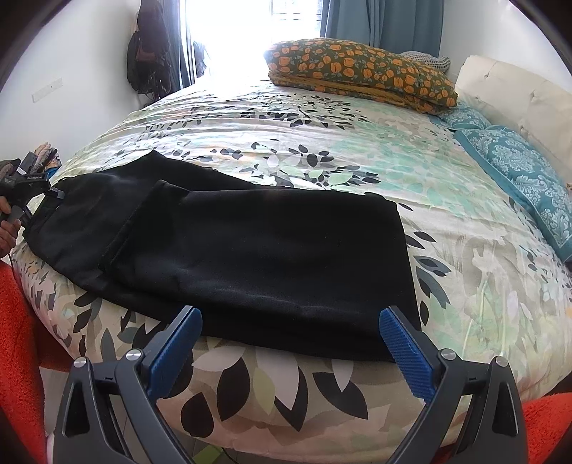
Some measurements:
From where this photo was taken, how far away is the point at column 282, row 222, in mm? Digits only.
206
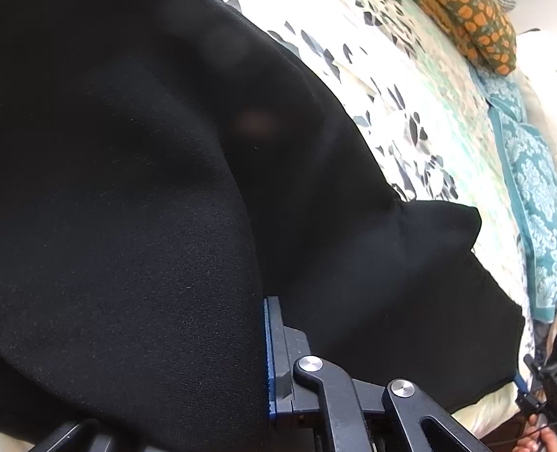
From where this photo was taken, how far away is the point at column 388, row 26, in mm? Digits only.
436
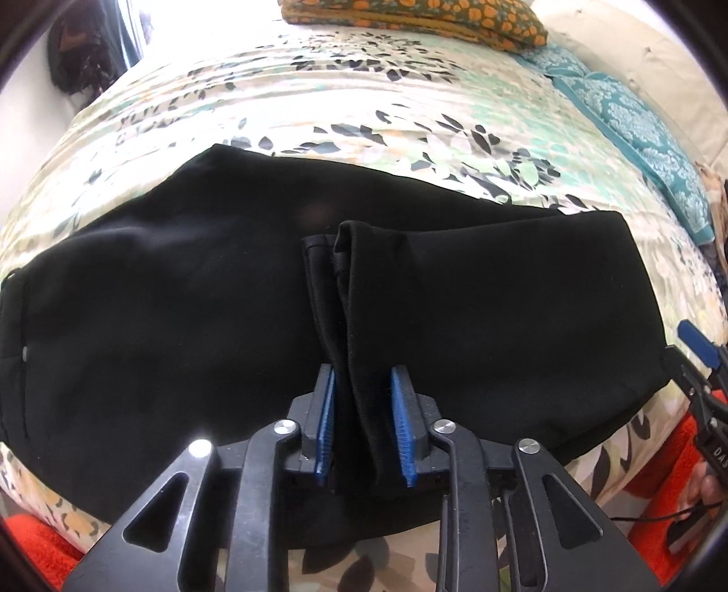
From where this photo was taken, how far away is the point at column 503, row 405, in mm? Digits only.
119
